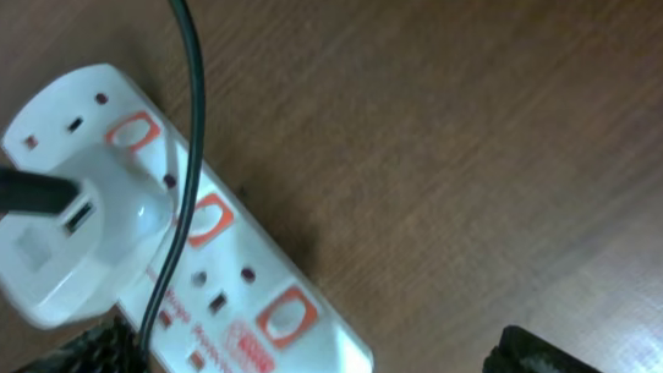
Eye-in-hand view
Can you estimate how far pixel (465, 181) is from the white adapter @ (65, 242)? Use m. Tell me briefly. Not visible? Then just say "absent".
Straight-line distance, the white adapter @ (65, 242) to pixel (465, 181): 0.17 metres.
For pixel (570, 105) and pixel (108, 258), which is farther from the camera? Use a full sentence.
Of the pair pixel (570, 105) and pixel (108, 258), the one farther out is pixel (570, 105).
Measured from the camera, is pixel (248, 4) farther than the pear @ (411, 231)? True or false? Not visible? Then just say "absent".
absent
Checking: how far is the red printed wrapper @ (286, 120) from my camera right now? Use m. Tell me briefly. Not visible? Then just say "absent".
absent
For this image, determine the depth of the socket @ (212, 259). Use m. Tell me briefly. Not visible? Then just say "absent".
The depth at the socket @ (212, 259) is 0.17 metres.
